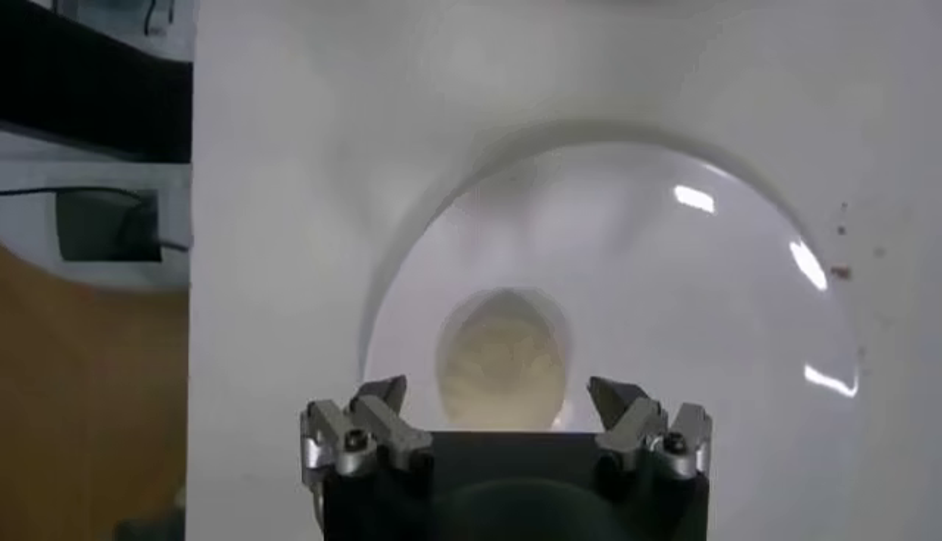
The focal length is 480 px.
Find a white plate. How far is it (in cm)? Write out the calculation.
Position in the image: (674, 269)
Opposite edges: (419, 240), (858, 406)
Span in the image = √((858 − 419)² + (406 − 240)²) = 469 px
Real span ≈ 29.4 cm
Depth = focal length × real span ÷ span in the image = 480 × 29.4 ÷ 469 = 30.1 cm
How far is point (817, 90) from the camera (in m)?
0.324
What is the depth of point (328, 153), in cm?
31.0
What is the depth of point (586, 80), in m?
0.316
